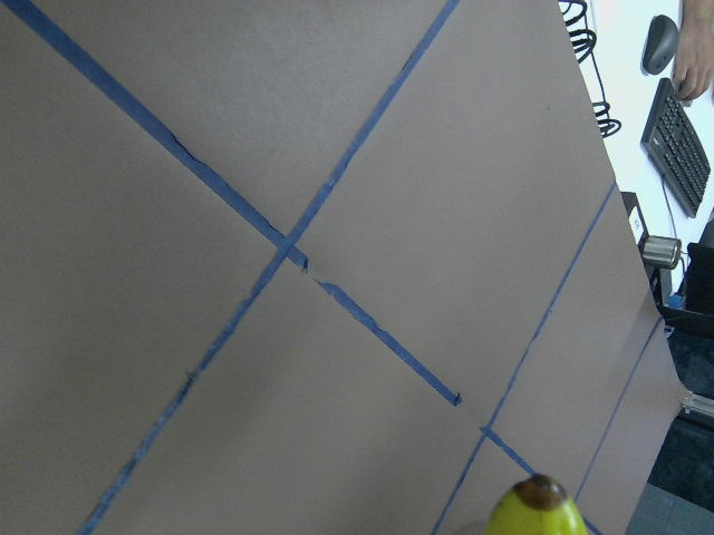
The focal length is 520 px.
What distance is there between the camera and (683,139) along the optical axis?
1.15 m

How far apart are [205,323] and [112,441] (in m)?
0.09

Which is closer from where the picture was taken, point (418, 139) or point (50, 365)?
point (50, 365)

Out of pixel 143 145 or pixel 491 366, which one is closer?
pixel 143 145

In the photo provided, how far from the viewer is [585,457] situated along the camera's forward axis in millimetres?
886

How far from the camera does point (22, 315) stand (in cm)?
27.0

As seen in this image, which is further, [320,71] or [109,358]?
[320,71]

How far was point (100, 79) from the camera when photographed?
0.895 feet

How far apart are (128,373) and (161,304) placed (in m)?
0.05

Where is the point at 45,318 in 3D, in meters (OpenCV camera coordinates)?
(-0.167, 0.026, 0.277)

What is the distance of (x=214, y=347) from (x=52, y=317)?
0.335 feet

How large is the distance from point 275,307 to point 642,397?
0.94 meters

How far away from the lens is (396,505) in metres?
0.53

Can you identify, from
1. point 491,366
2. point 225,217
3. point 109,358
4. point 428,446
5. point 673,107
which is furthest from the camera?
point 673,107

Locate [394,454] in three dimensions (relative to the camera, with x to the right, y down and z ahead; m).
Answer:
(0.036, 0.182, 0.513)

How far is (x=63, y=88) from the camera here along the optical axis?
0.26m

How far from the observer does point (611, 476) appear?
1007 millimetres

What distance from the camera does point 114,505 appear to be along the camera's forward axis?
325mm

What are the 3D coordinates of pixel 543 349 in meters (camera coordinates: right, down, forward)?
(0.249, 0.105, 0.693)

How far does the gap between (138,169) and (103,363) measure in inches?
4.52

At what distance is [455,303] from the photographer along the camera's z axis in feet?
1.75

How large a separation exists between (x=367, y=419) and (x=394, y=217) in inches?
7.29

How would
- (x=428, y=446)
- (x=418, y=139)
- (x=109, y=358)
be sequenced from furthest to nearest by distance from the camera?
(x=428, y=446)
(x=418, y=139)
(x=109, y=358)
